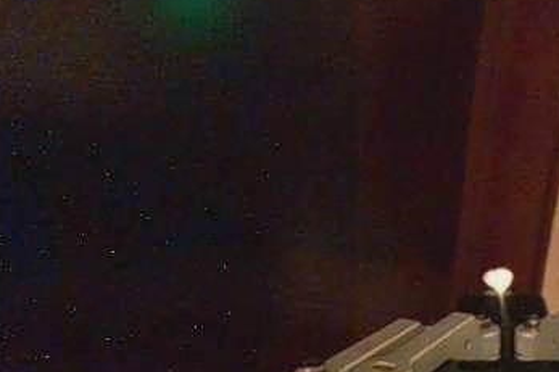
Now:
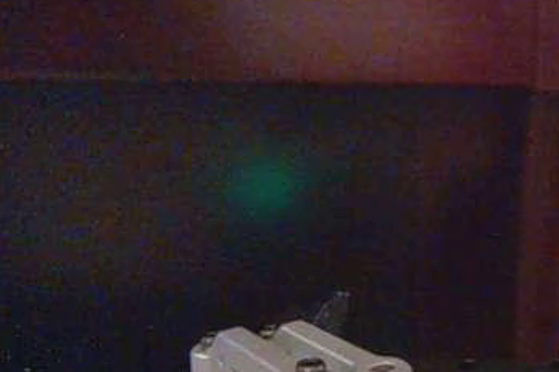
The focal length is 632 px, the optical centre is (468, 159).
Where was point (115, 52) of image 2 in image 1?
out of view
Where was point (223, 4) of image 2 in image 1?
out of view
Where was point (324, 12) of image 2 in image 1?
out of view
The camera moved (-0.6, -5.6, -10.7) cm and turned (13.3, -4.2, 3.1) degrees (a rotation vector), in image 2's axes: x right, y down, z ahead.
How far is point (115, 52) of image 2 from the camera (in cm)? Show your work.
Match in image 1: out of view, so can't triangulate
Depth by eye ≈ 38.9 cm
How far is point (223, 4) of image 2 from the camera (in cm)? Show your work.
Match in image 1: out of view, so can't triangulate
Depth by eye ≈ 38.0 cm
